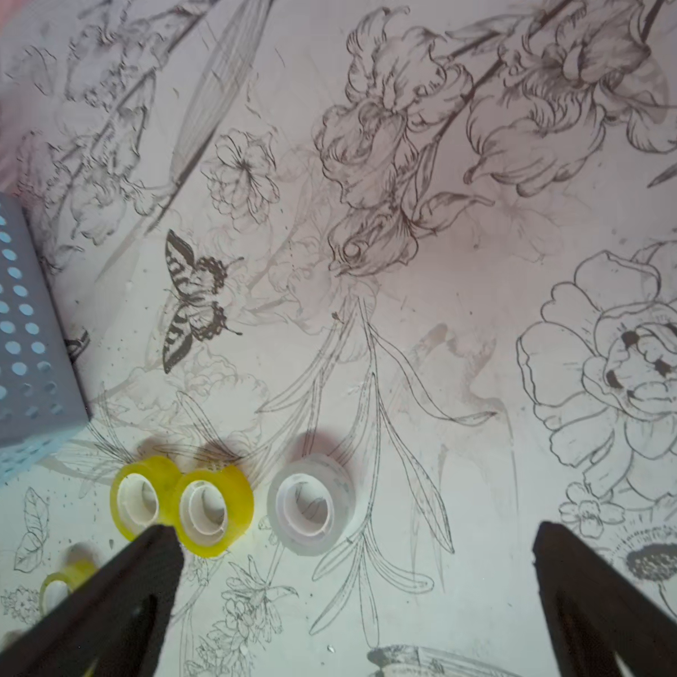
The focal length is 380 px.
the tape roll at (310,499) camera distance: 227 millimetres
the tape roll at (310,499)_width: 48 millimetres
Euclidean distance the tape roll at (310,499) to the yellow roll at (144,485): 126 millimetres
camera depth of the yellow roll at (144,485): 265 millimetres
